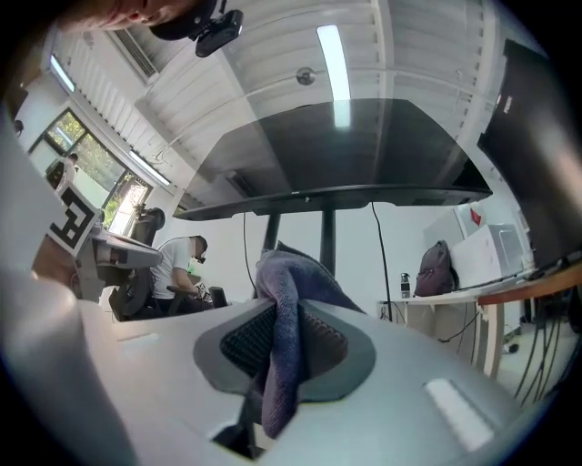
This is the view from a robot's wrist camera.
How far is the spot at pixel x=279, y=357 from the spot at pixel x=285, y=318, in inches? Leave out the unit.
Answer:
1.2
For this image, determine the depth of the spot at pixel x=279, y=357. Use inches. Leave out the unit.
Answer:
3.1
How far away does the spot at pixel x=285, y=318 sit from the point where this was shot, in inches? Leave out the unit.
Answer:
3.7
